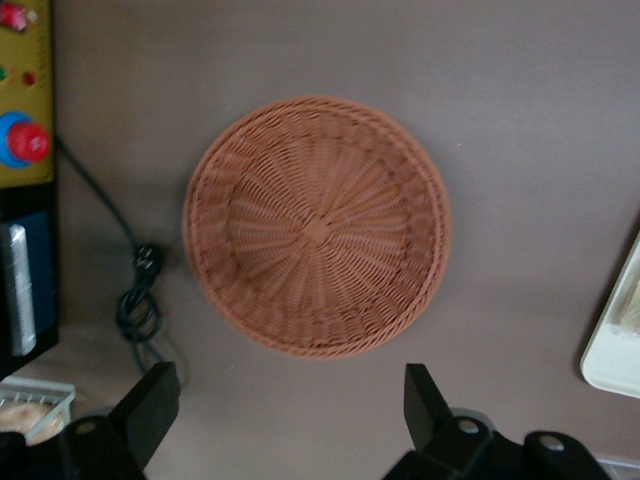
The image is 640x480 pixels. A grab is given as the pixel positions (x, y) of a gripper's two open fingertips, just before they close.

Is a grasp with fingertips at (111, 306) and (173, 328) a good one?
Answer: Yes

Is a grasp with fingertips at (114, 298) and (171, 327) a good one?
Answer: Yes

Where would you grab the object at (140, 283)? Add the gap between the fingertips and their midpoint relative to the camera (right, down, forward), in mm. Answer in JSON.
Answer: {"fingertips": [[128, 283], [171, 325]], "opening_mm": 79, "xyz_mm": [-232, 80, 520]}

